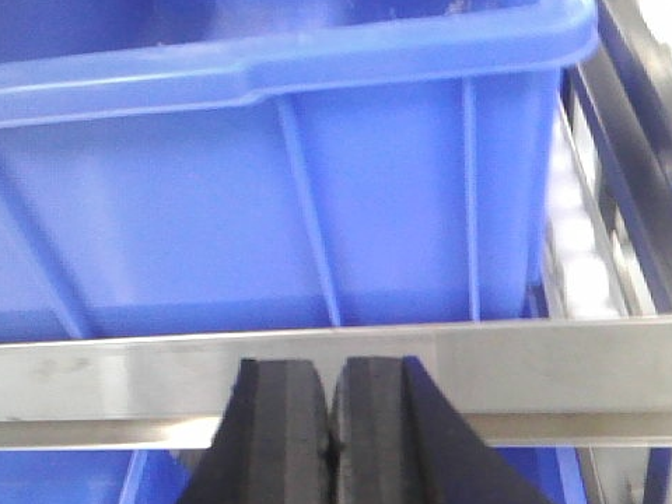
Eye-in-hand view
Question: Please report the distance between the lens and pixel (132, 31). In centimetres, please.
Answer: 64.8 centimetres

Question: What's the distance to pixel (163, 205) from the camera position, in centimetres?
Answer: 30.2 centimetres

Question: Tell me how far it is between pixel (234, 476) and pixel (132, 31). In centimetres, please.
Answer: 63.5 centimetres

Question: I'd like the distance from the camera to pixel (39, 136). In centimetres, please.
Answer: 27.9 centimetres

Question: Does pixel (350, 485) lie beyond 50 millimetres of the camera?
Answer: Yes

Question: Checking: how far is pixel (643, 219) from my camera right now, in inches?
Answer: 16.5 inches

